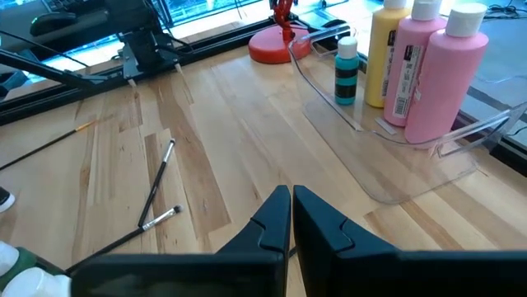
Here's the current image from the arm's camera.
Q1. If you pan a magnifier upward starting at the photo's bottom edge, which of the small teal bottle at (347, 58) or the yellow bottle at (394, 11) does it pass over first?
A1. The small teal bottle

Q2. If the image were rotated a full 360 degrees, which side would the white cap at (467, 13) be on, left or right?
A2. Right

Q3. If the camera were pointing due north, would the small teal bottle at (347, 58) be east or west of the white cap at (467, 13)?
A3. West

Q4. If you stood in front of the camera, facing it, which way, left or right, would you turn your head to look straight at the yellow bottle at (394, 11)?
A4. Left

